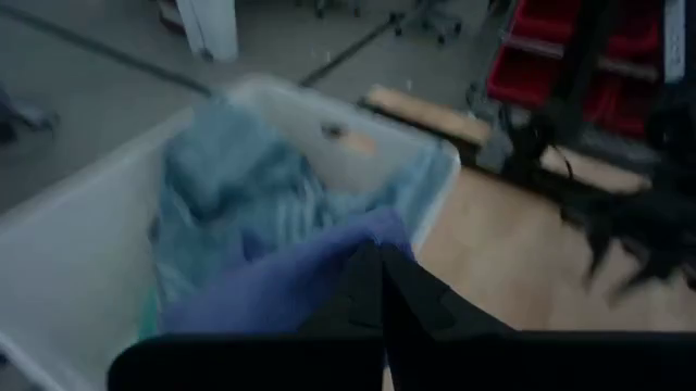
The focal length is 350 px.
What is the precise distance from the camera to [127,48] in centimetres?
234.4

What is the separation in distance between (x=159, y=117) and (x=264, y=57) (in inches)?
34.46

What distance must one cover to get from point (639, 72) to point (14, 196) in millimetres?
2671

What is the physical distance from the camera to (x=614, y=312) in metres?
0.506

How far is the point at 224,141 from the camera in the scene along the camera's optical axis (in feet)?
1.246

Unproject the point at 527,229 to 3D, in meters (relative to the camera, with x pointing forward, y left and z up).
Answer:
(0.606, -0.306, -0.052)

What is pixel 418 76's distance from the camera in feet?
7.790

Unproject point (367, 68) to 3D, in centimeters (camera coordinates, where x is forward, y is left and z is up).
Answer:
(240.1, -11.0, 89.2)

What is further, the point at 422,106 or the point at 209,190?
the point at 422,106

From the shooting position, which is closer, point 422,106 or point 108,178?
point 108,178

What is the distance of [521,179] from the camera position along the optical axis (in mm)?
677

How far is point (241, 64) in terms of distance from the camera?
230.0 centimetres

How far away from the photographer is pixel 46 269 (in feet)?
0.989

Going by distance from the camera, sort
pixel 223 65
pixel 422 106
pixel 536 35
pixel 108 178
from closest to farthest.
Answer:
pixel 108 178 < pixel 422 106 < pixel 536 35 < pixel 223 65

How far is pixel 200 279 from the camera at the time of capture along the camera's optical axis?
1.137ft

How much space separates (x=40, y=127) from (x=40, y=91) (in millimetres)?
365

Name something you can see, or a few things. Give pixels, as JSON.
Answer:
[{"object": "small blue-violet cloth", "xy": [285, 285]}]

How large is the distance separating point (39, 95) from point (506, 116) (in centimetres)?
236.3
